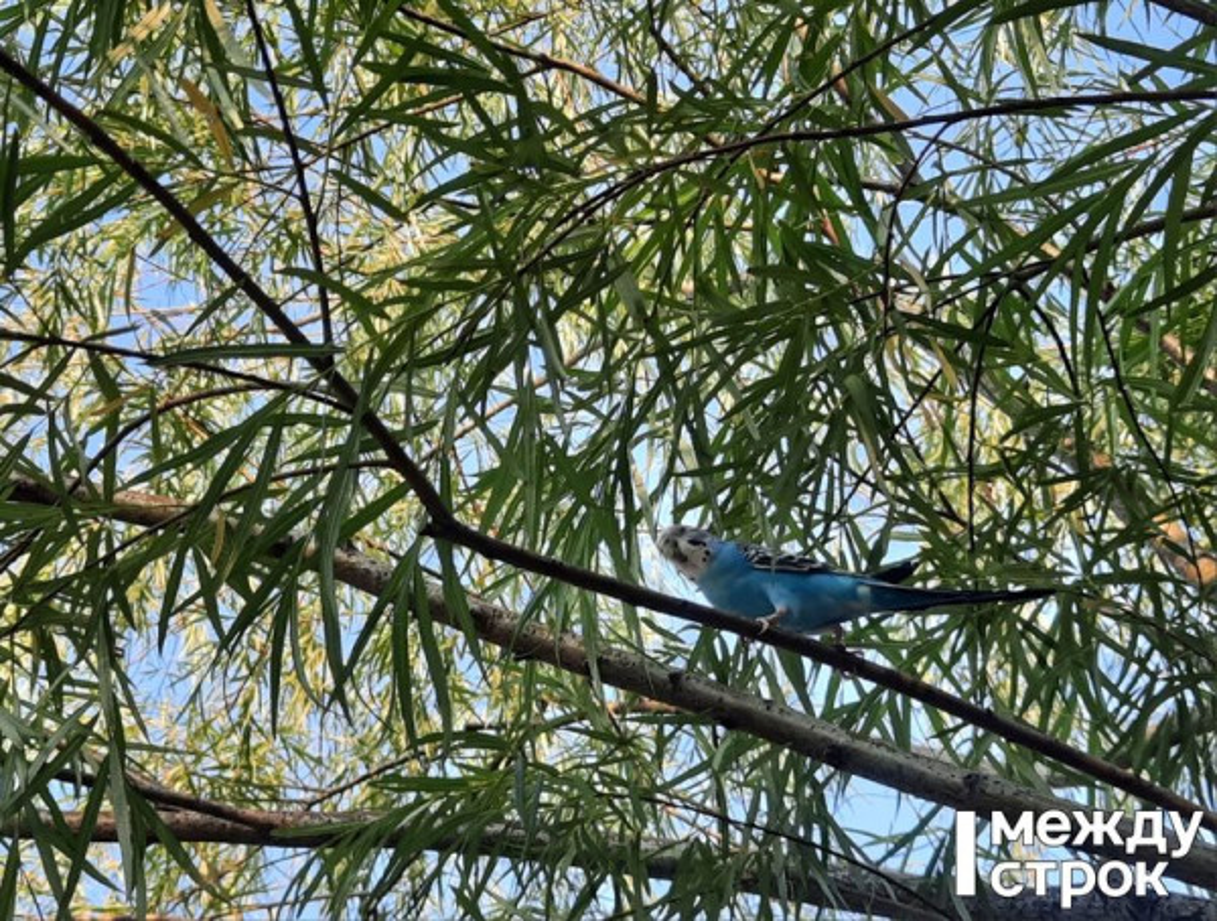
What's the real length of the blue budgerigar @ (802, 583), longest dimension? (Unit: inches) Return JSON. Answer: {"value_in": 7}
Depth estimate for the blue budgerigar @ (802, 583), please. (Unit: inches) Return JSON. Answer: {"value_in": 47}
